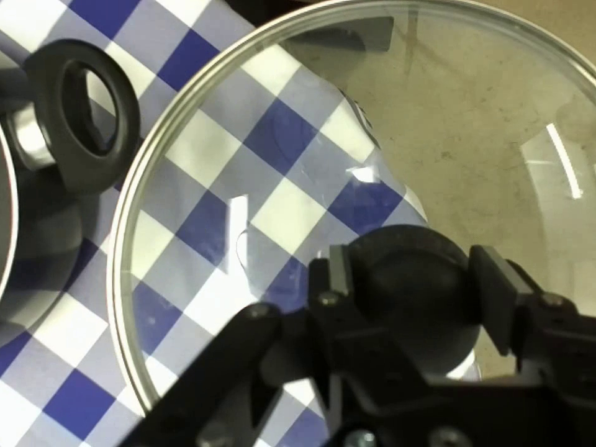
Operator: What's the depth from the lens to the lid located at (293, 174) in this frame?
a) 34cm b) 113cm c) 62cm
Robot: a)
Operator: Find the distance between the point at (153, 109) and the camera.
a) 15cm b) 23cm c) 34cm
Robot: c)
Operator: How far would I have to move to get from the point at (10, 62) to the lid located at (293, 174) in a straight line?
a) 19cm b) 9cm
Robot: a)
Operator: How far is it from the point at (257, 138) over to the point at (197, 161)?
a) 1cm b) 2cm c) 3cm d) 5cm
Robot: d)
